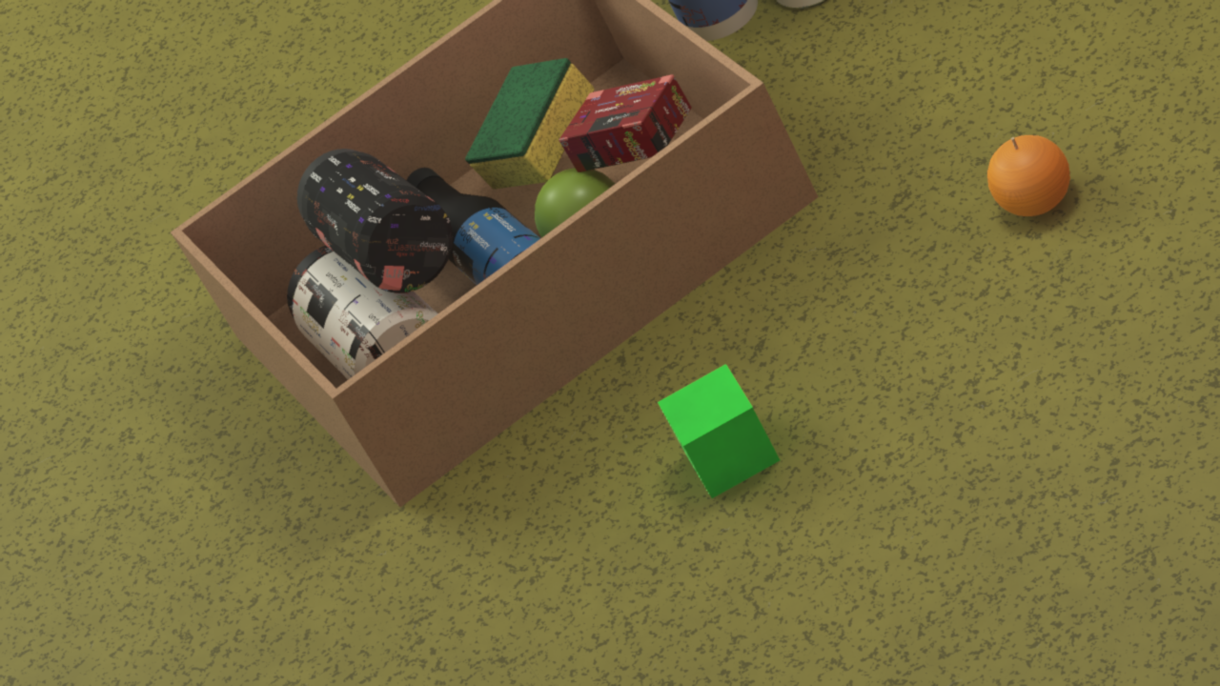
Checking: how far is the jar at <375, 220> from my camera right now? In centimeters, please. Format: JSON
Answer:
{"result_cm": 283}
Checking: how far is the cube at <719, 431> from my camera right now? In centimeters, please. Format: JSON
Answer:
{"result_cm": 268}
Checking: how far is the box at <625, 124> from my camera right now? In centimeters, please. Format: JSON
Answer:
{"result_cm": 287}
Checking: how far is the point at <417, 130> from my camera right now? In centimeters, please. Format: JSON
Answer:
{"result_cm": 306}
